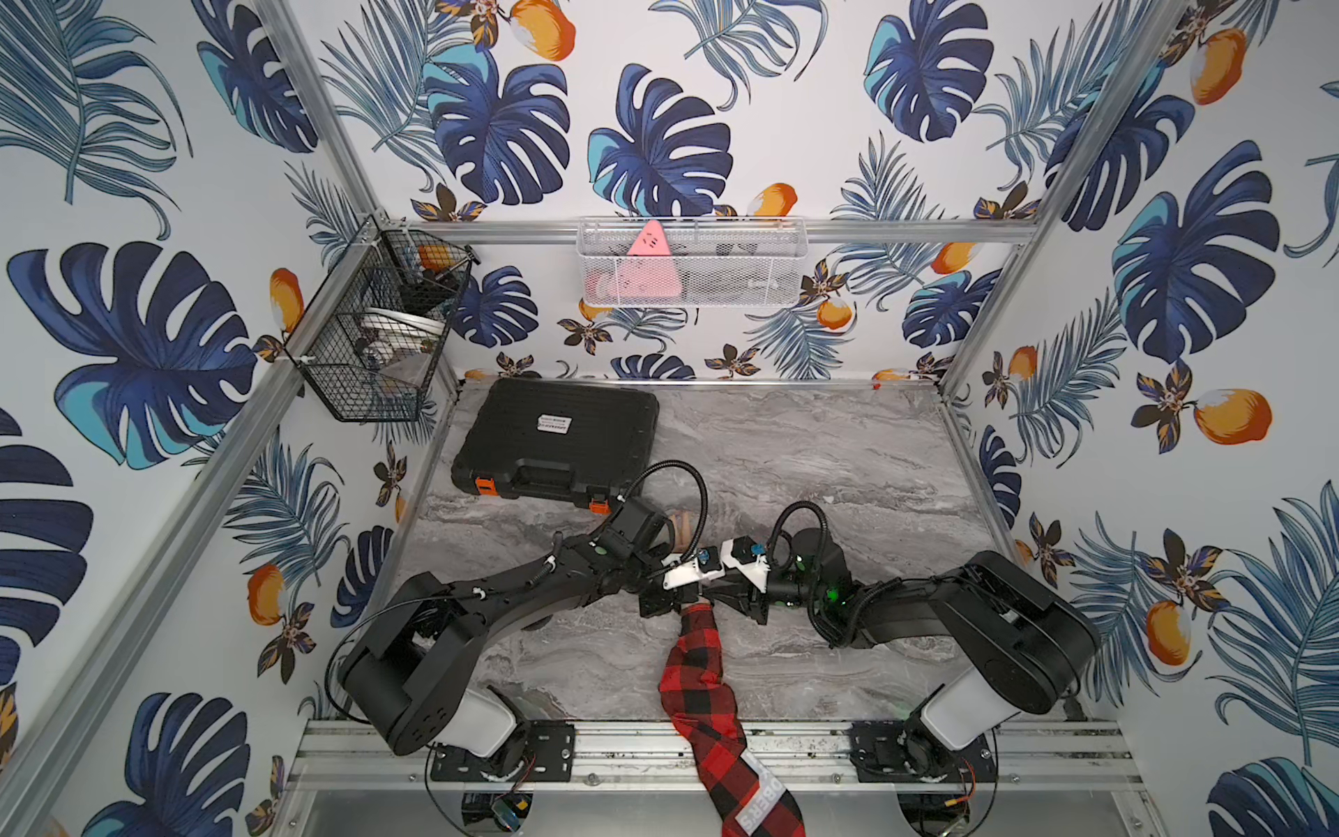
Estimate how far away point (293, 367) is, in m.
0.71
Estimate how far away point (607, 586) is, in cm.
64.4
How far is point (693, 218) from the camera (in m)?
0.95
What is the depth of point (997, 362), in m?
1.10
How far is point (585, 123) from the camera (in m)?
0.83
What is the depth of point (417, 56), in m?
0.76
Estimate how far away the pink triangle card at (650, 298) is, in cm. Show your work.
Real size ≈ 10.0 cm
Opposite edges: (622, 298), (678, 298)
Size in the image = 678 - 622 = 56 px
Focal length ≈ 520 px
Depth = focal length · real size / size in the image = 520 · 10.0 / 56 = 92.9 cm
